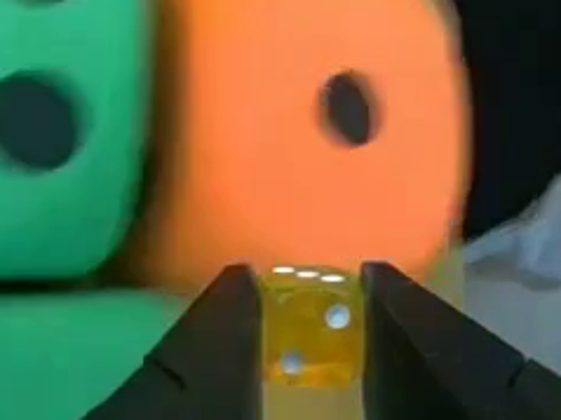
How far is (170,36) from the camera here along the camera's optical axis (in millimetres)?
153

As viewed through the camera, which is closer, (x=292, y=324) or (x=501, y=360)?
(x=501, y=360)

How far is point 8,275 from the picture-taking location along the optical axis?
5.10 inches

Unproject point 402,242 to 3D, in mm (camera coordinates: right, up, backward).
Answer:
(27, -7, -172)

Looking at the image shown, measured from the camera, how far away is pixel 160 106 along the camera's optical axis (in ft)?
0.501

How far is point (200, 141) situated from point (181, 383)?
0.273 feet

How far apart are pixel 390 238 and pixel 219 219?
0.137 feet

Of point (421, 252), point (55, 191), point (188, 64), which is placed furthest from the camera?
point (421, 252)

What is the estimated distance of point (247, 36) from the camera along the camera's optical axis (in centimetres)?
15.1

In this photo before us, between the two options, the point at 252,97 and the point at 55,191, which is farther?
the point at 252,97

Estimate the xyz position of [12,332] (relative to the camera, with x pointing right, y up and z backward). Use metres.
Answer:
(-0.046, -0.021, -0.129)

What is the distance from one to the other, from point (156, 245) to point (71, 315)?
2.7 centimetres

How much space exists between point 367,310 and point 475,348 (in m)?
0.018

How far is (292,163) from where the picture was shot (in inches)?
6.18

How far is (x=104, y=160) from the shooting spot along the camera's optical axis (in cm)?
13.6

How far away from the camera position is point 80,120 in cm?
13.2

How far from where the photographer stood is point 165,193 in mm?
152

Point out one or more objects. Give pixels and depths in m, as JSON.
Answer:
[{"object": "tiny yellow die", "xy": [308, 327], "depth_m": 0.100}]
